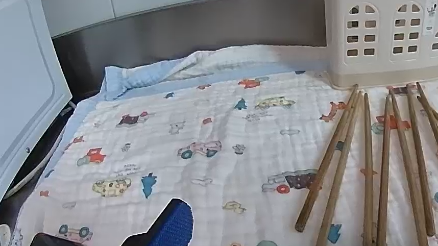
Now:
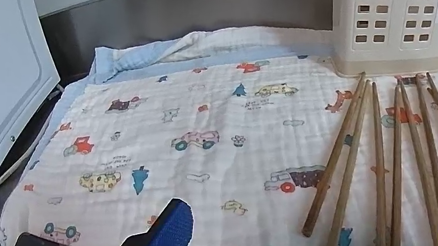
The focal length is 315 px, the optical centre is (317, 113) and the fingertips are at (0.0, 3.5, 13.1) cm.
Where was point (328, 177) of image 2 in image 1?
[319, 179]
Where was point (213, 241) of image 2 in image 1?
[214, 237]
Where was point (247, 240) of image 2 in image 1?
[246, 236]
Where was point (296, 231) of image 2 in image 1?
[290, 228]
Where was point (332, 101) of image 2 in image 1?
[326, 112]
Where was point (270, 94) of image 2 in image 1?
[269, 107]
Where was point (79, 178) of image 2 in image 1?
[92, 185]
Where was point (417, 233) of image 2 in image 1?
[403, 228]
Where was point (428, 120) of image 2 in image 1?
[416, 126]
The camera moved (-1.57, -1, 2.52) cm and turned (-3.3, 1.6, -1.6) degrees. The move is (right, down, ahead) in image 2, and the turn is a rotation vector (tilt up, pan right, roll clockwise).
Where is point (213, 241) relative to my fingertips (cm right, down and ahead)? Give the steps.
Match in image 1: (214, 237)
Lens distortion: noticeable, but triangulation still works here
With the camera's turn undone = (214, 237) rotated by (3.3, -1.6, 1.6) degrees = (203, 215)
Disparity in y = 215 − 241 = -26 px
Pixels from centre = 215 − 113 = 102 px
Depth = (focal length × move down − pixels from centre × move ahead) ÷ disparity = (315 × (-1) − 102 × 2.52) ÷ (-26) = (-315 − 257.04) ÷ (-26) = -572.04 ÷ (-26) = 22.0 cm
Right of the camera ≈ -8.1 cm
Down from the camera ≈ 9.9 cm
From the fingertips = (right, down, depth) − fingertips = (-8.1, 9.9, 22.0) − (0.0, 3.5, 13.1) = (-8.1, 6.4, 8.9) cm
Would the fingertips close on that exact spot? no
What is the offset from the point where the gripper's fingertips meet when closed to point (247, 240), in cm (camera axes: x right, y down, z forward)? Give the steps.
Match in image 1: (246, 236)
Lens distortion: noticeable, but triangulation still works here
With the camera's turn undone = (246, 236) rotated by (3.3, -1.6, 1.6) degrees = (235, 214)
Disparity in y = 214 − 240 = -26 px
Pixels from centre = 214 − 113 = 101 px
Depth = (focal length × move down − pixels from centre × move ahead) ÷ disparity = (315 × (-1) − 101 × 2.52) ÷ (-26) = (-315 − 254.52) ÷ (-26) = -569.52 ÷ (-26) = 21.9 cm
Right of the camera ≈ -5.3 cm
Down from the camera ≈ 9.5 cm
From the fingertips = (right, down, depth) − fingertips = (-5.3, 9.5, 21.9) − (0.0, 3.5, 13.1) = (-5.3, 6.0, 8.8) cm
Would the fingertips close on that exact spot? no
